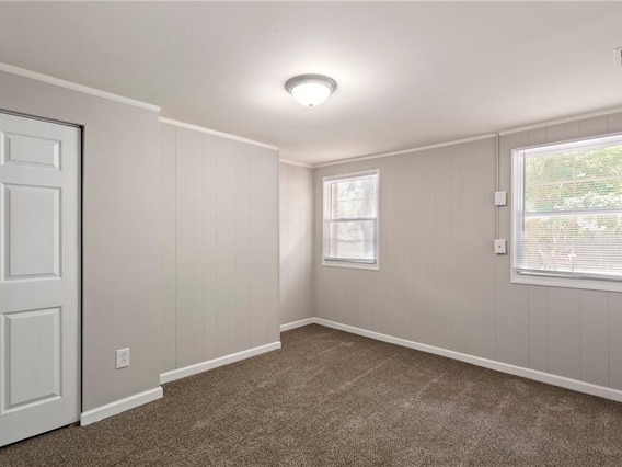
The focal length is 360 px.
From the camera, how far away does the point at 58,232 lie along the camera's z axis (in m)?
2.37

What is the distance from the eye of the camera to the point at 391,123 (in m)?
3.26

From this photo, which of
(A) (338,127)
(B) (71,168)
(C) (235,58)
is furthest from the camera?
(A) (338,127)

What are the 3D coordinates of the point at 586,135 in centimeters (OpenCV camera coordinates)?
(231, -82, 304)

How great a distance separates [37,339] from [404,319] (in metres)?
3.51

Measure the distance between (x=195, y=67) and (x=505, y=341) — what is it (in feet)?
11.7

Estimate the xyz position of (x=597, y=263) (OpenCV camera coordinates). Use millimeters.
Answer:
(2378, 250, 3007)

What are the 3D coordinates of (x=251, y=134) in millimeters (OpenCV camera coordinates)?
(-609, -1009, 3637)

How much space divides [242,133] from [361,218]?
1966 mm

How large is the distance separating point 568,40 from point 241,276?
318cm

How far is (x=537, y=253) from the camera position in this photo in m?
3.32

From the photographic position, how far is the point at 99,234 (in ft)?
8.29

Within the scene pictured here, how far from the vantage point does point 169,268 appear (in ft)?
10.5

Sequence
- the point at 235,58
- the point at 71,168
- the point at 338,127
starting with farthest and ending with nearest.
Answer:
the point at 338,127 → the point at 71,168 → the point at 235,58

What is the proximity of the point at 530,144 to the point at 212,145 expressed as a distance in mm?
2988

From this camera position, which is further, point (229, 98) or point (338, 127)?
point (338, 127)

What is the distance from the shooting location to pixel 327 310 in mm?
5101

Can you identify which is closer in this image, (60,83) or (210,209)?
(60,83)

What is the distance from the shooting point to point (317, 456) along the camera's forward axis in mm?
2128

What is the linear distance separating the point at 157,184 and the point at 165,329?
4.18ft

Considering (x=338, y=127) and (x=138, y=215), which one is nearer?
(x=138, y=215)

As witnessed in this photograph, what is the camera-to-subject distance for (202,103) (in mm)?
2765

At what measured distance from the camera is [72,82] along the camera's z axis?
238 cm
